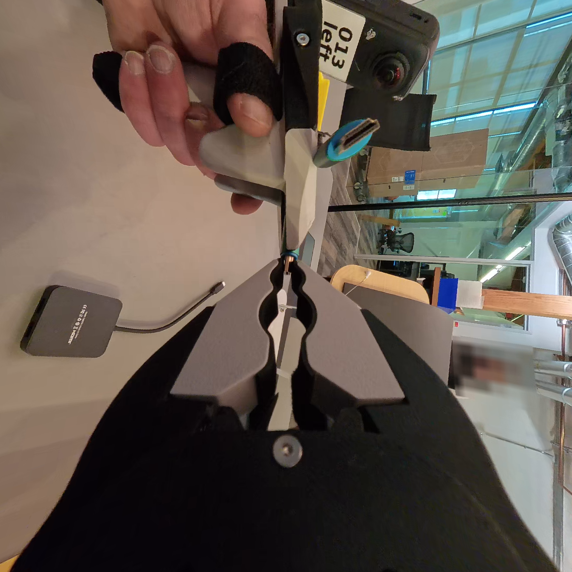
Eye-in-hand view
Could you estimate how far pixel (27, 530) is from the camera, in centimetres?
roughly 21.5 cm
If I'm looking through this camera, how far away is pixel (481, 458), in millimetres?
roughly 52 mm
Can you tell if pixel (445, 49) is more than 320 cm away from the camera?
yes
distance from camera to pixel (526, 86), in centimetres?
roughly 428.4 cm
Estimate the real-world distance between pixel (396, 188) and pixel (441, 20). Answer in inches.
roughly 103.8 in
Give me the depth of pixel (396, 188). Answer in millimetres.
roughly 3658 mm
